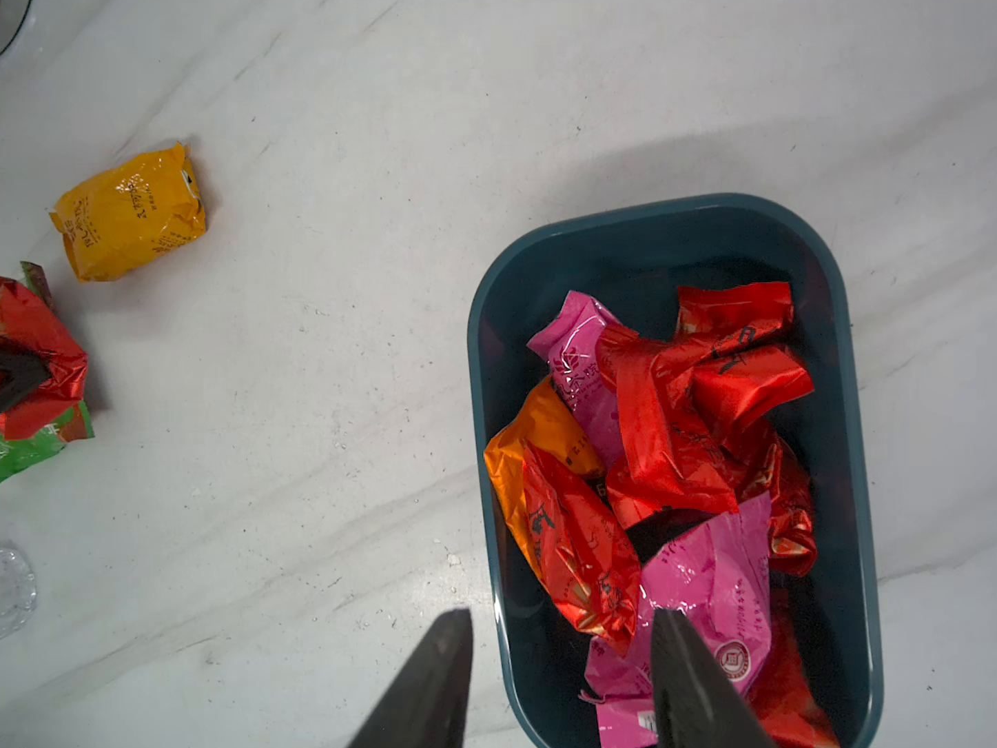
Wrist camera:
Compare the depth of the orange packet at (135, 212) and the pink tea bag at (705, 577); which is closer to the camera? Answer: The pink tea bag.
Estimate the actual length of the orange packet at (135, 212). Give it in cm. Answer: 9.6 centimeters.
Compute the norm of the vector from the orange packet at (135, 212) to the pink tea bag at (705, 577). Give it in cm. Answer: 39.8 centimeters.
